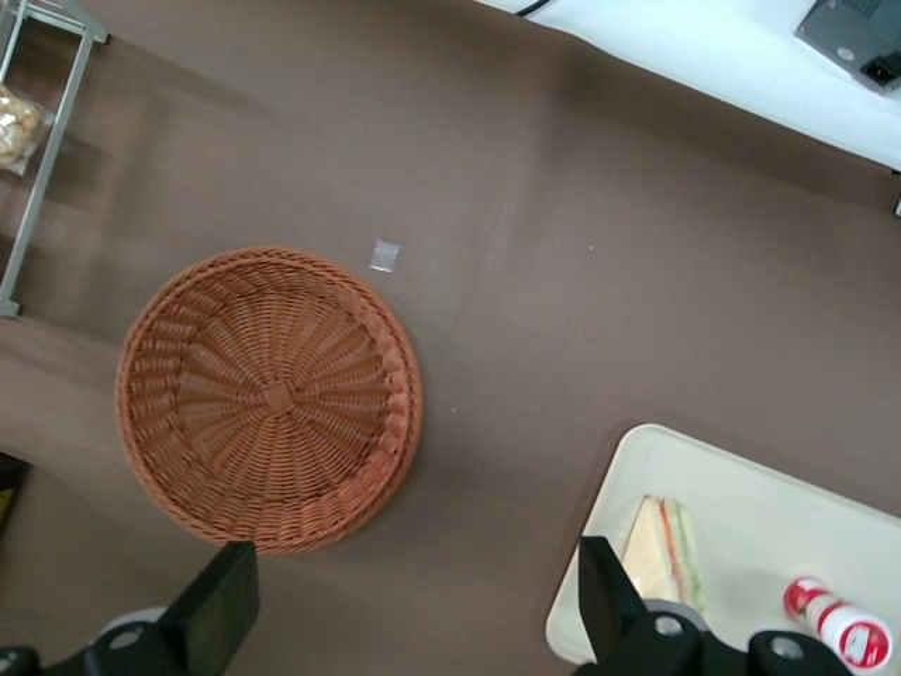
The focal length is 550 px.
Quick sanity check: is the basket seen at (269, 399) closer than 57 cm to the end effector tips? yes
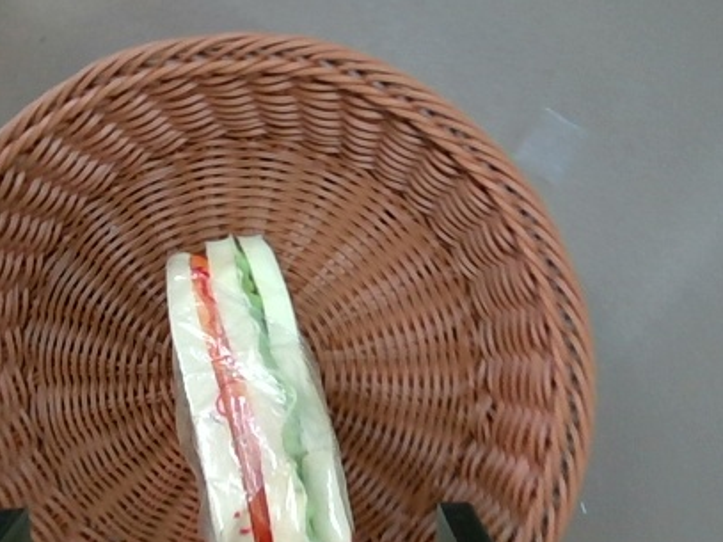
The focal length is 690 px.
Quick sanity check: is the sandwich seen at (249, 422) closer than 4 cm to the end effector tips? no
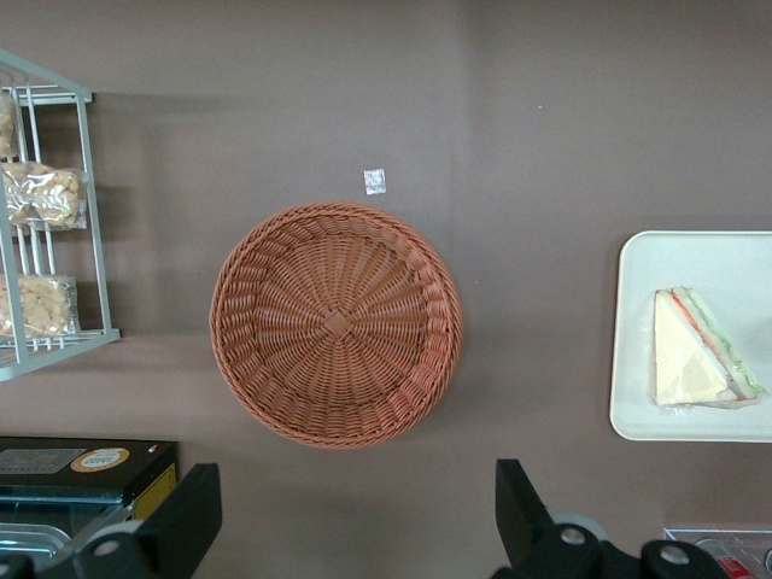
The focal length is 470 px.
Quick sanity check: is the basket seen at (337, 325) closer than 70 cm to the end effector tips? yes
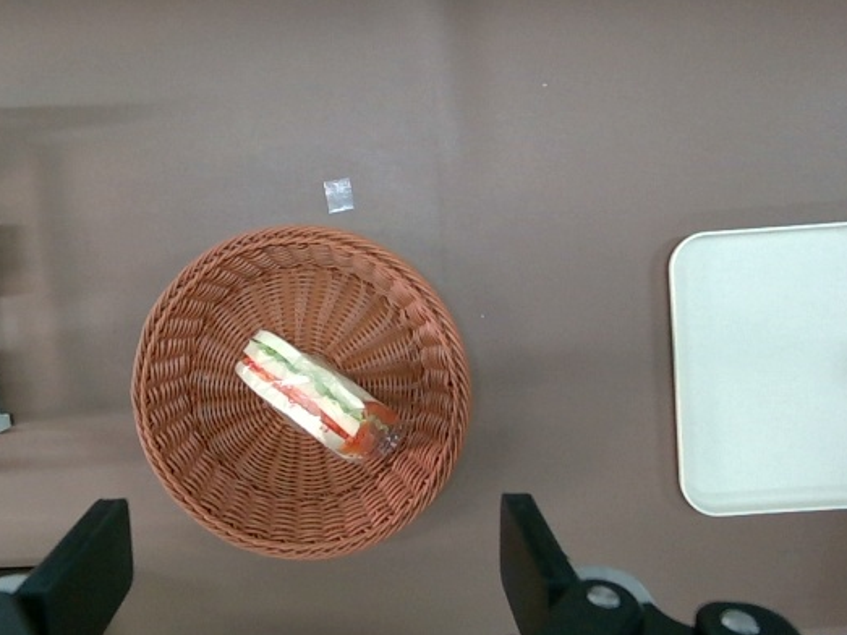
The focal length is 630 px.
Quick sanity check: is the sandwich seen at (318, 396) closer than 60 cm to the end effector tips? yes
